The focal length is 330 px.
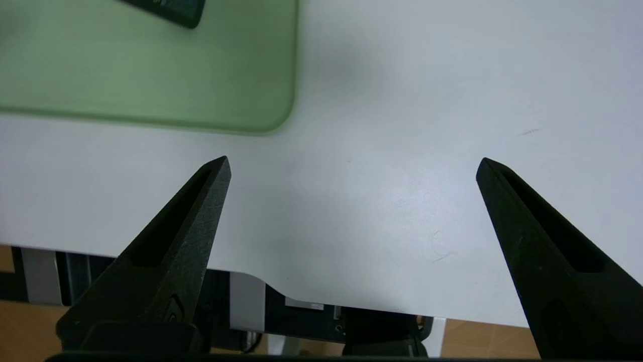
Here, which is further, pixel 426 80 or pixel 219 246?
pixel 219 246

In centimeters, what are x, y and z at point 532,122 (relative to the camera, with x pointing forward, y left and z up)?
(27.2, -17.5, 5.1)

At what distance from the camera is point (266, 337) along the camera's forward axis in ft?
1.75

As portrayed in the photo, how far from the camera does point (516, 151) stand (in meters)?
0.28

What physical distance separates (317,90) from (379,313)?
9.48 inches

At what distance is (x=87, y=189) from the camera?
0.33 meters

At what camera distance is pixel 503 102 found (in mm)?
271

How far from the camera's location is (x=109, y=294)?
0.211 feet

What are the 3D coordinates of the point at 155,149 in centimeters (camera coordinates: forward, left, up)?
(30.9, 16.1, 3.2)

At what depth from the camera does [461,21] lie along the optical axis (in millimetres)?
259

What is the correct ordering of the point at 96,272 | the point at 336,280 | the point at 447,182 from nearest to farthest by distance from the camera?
1. the point at 447,182
2. the point at 336,280
3. the point at 96,272

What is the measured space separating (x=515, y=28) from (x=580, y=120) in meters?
0.09

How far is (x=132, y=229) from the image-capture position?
0.33m

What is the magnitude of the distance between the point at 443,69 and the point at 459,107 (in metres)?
0.04

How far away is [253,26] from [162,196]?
18.3 cm

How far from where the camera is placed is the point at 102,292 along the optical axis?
65 mm

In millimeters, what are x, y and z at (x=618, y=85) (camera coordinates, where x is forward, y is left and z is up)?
(260, -237, 78)

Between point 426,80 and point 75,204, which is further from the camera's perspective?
point 75,204

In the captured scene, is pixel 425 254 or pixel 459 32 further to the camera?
pixel 425 254

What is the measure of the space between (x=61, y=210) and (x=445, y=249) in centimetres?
39.0

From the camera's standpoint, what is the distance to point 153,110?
0.980ft

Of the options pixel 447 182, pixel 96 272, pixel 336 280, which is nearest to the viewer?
pixel 447 182

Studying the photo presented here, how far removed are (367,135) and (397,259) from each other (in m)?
0.12
